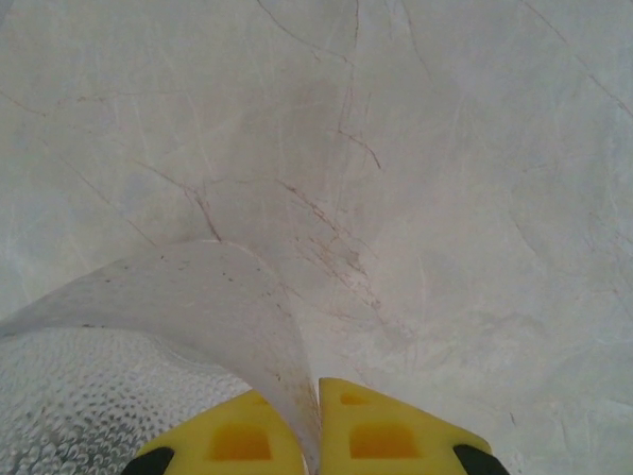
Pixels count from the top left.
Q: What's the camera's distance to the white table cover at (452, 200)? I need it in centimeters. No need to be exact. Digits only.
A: 14
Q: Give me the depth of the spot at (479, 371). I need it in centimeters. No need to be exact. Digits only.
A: 16
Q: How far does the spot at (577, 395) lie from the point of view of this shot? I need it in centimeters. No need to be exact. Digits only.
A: 17
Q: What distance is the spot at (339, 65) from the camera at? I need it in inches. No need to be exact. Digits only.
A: 5
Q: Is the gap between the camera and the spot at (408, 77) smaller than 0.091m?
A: No.
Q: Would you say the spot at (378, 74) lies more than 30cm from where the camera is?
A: No.
